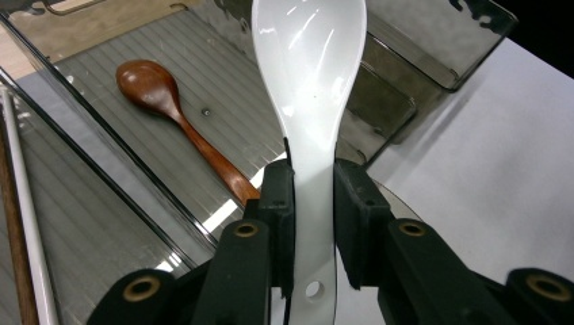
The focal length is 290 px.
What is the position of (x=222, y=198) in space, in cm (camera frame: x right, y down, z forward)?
(-4.7, 2.6, 21.8)

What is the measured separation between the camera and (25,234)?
7.11 inches

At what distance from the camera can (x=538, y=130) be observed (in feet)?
1.044

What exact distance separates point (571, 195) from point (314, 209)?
0.331 metres

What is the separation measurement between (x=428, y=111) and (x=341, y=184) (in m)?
0.177

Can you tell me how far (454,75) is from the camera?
0.332m

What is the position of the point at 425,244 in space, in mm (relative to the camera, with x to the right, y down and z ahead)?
(29, 17, 62)

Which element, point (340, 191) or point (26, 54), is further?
point (26, 54)

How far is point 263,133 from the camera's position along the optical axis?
251 millimetres

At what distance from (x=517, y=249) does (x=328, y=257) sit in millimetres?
240

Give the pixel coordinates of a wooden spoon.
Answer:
(182, 125)

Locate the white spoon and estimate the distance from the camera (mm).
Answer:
(309, 87), 90 mm

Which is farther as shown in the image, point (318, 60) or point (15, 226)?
point (15, 226)

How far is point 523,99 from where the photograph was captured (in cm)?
33.8

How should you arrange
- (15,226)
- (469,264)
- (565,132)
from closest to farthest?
(15,226), (469,264), (565,132)

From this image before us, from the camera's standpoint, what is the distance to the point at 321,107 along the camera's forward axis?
9.0cm

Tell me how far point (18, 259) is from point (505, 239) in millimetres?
355

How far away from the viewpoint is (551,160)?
301mm

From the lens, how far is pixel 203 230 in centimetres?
20.4
